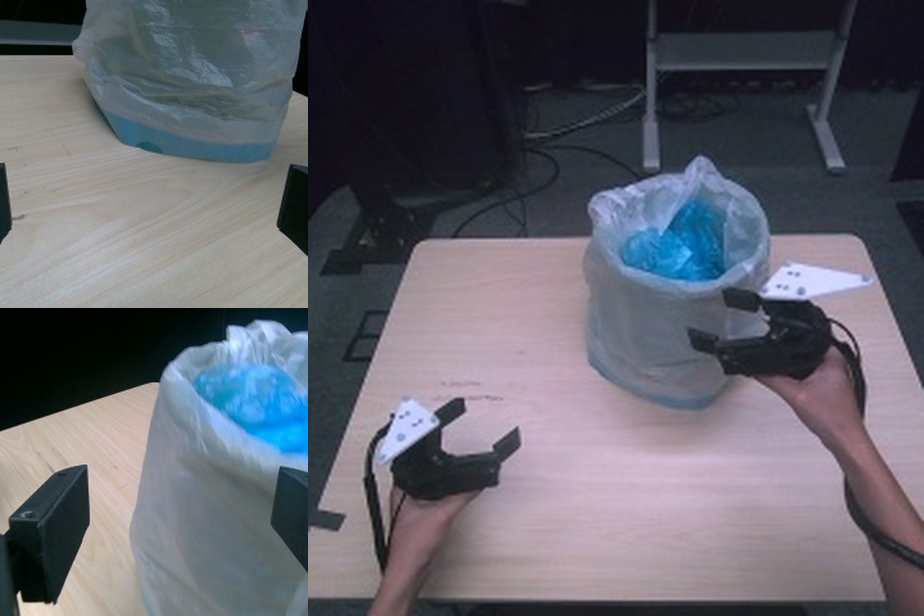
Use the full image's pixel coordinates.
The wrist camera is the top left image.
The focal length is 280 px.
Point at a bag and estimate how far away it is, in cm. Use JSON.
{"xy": [194, 71], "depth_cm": 25.1}
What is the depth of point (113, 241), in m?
0.191
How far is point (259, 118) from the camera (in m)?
0.274
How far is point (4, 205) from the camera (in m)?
0.086
